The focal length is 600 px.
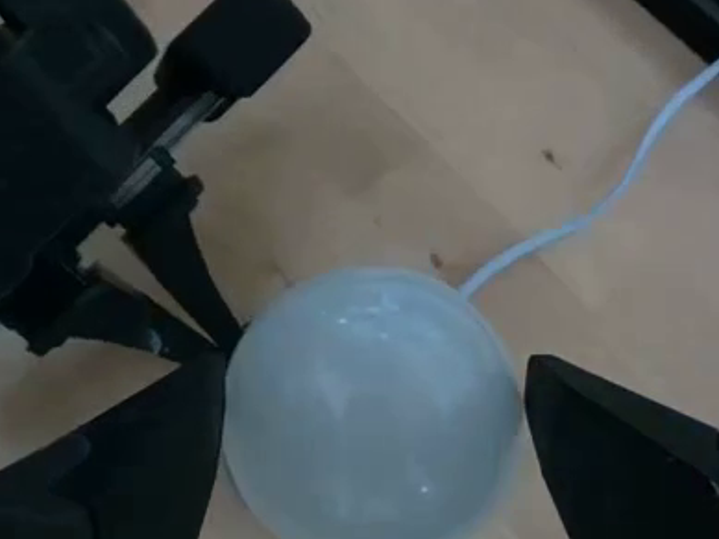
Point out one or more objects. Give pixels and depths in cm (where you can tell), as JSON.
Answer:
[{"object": "white cord", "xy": [603, 205]}, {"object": "bulb", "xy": [255, 432], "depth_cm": 11.5}]

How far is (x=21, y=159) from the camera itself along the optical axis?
110mm

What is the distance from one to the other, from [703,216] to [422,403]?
0.703 ft

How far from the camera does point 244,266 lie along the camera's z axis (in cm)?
25.1

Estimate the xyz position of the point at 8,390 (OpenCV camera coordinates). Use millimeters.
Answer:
(-143, 49, 232)

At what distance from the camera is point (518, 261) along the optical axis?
0.260m

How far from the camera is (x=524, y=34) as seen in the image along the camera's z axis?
0.284 m

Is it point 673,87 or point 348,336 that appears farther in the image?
point 673,87

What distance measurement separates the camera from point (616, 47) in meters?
0.286

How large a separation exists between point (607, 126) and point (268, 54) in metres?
0.170

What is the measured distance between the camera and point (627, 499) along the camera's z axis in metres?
0.078

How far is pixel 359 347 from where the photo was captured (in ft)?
0.374

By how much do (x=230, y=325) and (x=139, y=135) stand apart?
0.068m

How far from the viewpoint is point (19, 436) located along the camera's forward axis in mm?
229

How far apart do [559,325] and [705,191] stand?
0.091m

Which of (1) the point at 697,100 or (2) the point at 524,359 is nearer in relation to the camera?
(2) the point at 524,359

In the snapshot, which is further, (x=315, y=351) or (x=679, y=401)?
(x=679, y=401)

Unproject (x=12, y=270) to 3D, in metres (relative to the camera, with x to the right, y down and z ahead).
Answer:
(-0.070, 0.000, 0.116)
